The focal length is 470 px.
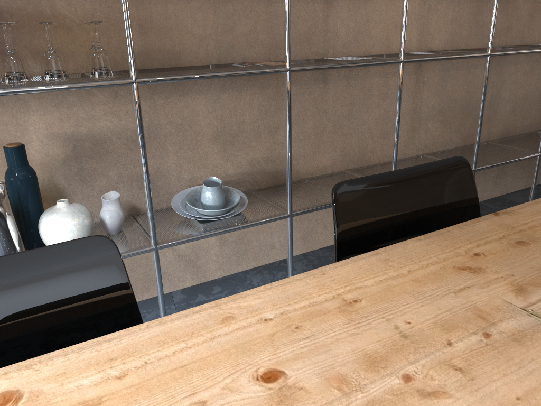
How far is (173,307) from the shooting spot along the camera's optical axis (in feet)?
6.72

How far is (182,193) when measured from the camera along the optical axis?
1995mm

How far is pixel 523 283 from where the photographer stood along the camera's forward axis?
78 centimetres

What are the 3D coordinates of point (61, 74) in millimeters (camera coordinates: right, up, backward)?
(-632, 384, -1414)

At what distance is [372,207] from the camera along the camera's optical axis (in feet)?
3.39

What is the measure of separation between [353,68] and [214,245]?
1097mm

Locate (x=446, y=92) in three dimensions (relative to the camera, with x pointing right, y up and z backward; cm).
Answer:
(101, 63, -269)

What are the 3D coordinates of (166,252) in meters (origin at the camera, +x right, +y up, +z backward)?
(-0.47, -0.23, -2.10)

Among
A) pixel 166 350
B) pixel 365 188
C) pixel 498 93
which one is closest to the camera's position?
pixel 166 350

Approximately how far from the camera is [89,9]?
5.47 ft

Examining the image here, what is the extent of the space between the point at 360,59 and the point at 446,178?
3.97ft

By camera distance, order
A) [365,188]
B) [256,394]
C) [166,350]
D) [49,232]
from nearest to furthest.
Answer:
[256,394] → [166,350] → [365,188] → [49,232]

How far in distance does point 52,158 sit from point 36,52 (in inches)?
14.8

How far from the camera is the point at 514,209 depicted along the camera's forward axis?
3.57 feet

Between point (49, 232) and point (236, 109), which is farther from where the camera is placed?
point (236, 109)

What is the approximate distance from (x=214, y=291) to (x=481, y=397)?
1705mm

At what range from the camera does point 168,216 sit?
1917mm

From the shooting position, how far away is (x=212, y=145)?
2.06m

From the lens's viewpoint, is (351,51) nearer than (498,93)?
Yes

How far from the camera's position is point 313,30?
214cm

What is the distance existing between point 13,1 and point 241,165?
41.8 inches

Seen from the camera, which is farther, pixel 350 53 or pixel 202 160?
pixel 350 53

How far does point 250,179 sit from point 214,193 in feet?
1.38
